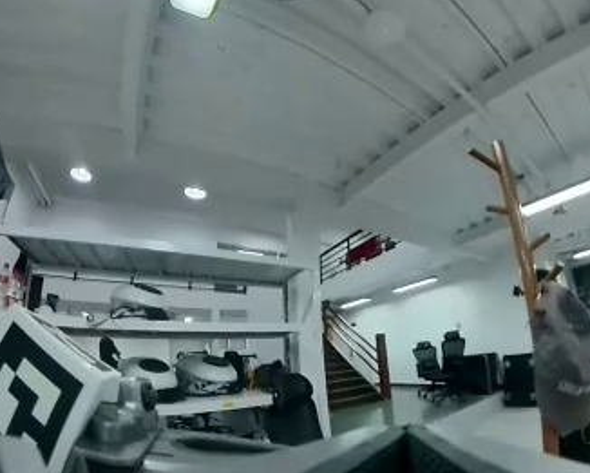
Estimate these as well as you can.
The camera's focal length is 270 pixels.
Question: At what distance from the camera does the stand seen at (523, 250) appear? A rough figure will do.
Answer: About 0.4 metres

Question: If I'm looking through this camera, how far away is point (552, 290)? A rough figure will do.
Answer: About 0.3 metres

Question: From point (552, 290), how far is point (447, 294)? A rough figure will do.
Answer: About 5.2 metres

